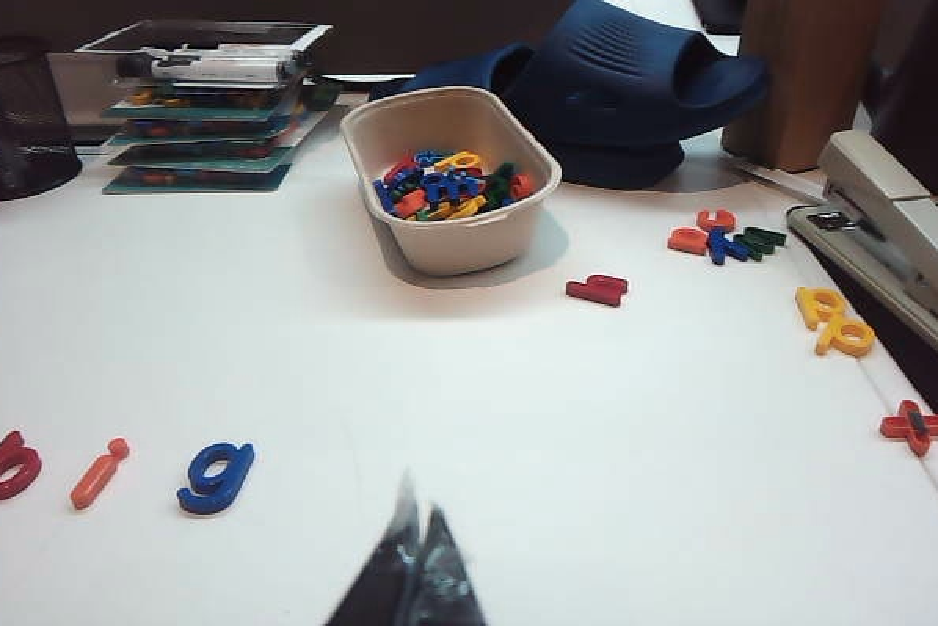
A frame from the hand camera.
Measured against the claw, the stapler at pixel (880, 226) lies right.
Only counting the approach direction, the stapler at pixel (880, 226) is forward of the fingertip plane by 28.3 centimetres.
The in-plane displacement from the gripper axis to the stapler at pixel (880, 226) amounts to 21.8 centimetres to the right and 11.4 centimetres down.
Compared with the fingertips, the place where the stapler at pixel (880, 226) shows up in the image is higher.
